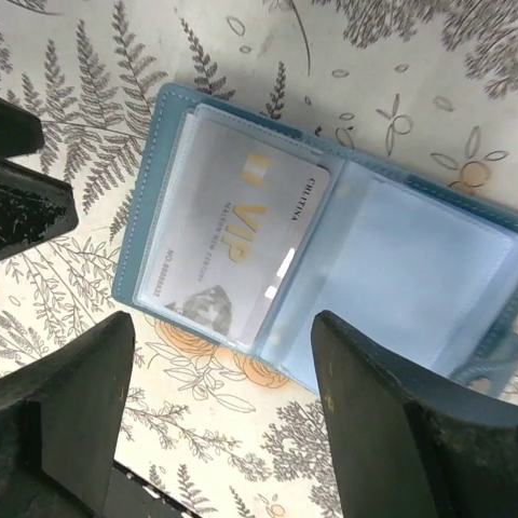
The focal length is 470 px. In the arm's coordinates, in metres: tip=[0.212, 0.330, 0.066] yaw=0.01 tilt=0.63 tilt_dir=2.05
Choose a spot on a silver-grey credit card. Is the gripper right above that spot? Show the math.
Silver-grey credit card: pixel (244, 189)
Where the gripper would land: (261, 272)
Error right in the picture ≈ -0.007 m
Error up in the picture ≈ 0.034 m
Picture right, in the arm's axes = (cos(yaw), sin(yaw)) = (cos(0.01), sin(0.01)) = (1.000, 0.010)
Picture up, in the arm's axes = (-sin(yaw), cos(yaw)) = (-0.010, 1.000)
Move = error right × picture right + error up × picture up = -0.007 × (1.000, 0.010) + 0.034 × (-0.010, 1.000) = (-0.007, 0.034) m
New position = tip + move = (0.212, 0.330) + (-0.007, 0.034) = (0.205, 0.364) m
Length of the move = √((-0.007)² + 0.034²) = 0.035 m
Lined up (within 0.02 m)? 0.035 ≥ 0.02, so no
